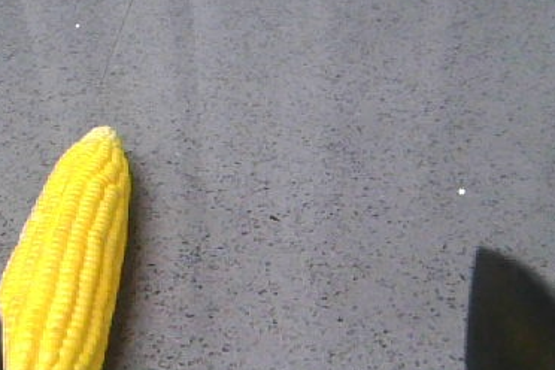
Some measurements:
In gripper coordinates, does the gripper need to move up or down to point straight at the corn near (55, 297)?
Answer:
down
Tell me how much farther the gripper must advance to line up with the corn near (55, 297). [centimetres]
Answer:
roughly 15.8 centimetres
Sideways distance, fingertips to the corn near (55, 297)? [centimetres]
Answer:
7.3 centimetres to the left
